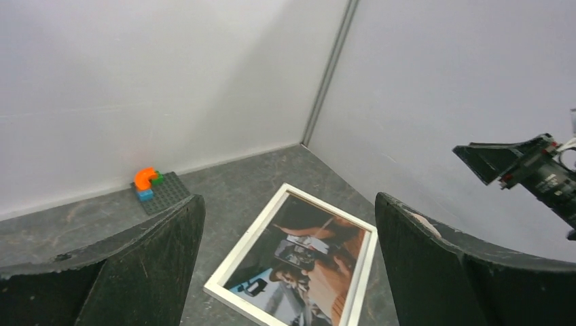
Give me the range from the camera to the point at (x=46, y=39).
54 centimeters
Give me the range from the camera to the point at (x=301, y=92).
108 centimeters
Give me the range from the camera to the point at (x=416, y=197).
95 centimeters
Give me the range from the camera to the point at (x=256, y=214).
86 centimeters
